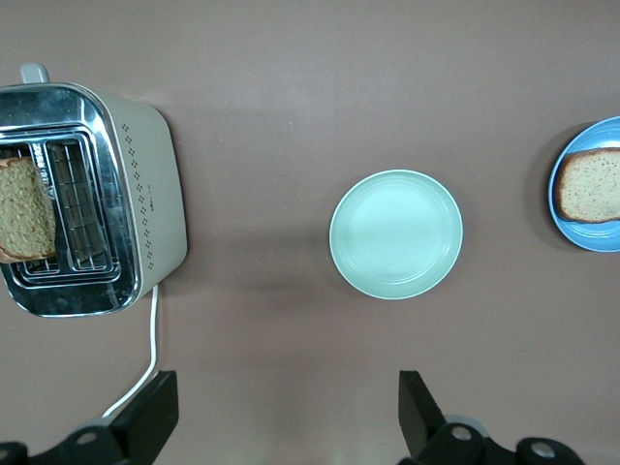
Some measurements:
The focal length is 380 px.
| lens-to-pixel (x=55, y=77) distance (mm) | 535 |
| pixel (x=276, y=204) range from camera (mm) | 574 |
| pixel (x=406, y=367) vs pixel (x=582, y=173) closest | pixel (x=582, y=173) |
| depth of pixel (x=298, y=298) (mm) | 606 |
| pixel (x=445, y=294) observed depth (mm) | 603 |
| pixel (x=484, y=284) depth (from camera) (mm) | 599 |
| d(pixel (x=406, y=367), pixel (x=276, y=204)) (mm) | 348 |
